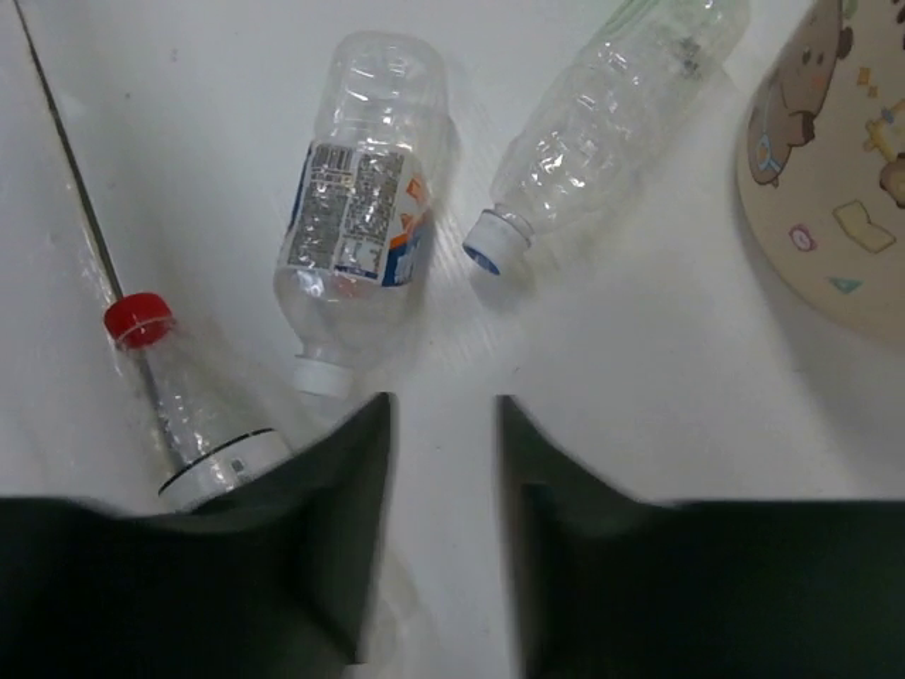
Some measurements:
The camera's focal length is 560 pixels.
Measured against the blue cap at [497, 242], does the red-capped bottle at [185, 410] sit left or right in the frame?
Left

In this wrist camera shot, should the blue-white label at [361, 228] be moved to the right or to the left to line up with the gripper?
Right

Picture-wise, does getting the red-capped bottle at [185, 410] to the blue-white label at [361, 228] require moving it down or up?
Up

